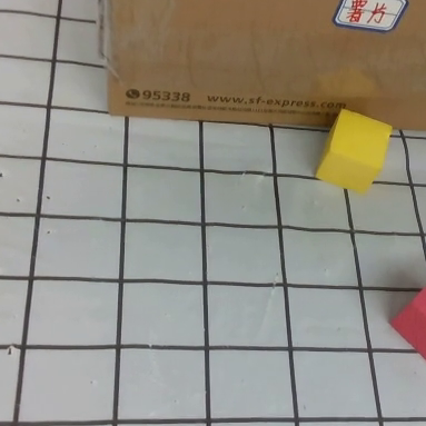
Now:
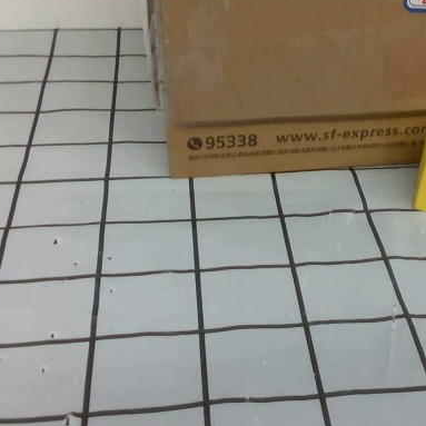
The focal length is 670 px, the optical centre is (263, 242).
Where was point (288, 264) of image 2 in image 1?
[200, 222]
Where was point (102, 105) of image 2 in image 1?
[48, 9]
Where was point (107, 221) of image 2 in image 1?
[47, 157]
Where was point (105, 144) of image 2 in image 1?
[48, 61]
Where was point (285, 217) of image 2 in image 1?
[204, 172]
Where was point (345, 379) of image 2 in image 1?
[226, 336]
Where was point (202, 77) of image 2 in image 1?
[145, 50]
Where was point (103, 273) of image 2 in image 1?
[42, 213]
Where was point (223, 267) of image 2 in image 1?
[145, 219]
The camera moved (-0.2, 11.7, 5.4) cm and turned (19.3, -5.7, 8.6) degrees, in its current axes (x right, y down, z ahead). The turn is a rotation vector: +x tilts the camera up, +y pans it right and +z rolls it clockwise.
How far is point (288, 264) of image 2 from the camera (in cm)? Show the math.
In image 1: (200, 222)
Lens distortion: small
With the camera's turn undone = (200, 222) rotated by (-19.3, 5.7, -8.6) degrees = (281, 458)
Disparity in y = 458 - 264 = 194 px
Pixels from centre = 458 - 242 = 216 px
Depth = (focal length * move down - pixels from centre * move ahead) / disparity = (670 * 11.7 - 216 * 5.4) / 194 = (7839 - 1166.4) / 194 = 6672.6 / 194 = 34.4 cm
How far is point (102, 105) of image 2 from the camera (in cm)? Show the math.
In image 1: (48, 9)
Lens distortion: small
With the camera's turn undone = (48, 9) rotated by (-19.3, 5.7, -8.6) degrees = (115, 273)
Disparity in y = 273 - 105 = 168 px
Pixels from centre = 273 - 242 = 31 px
Depth = (focal length * move down - pixels from centre * move ahead) / disparity = (670 * 11.7 - 31 * 5.4) / 168 = (7839 - 167.4) / 168 = 7671.6 / 168 = 45.7 cm
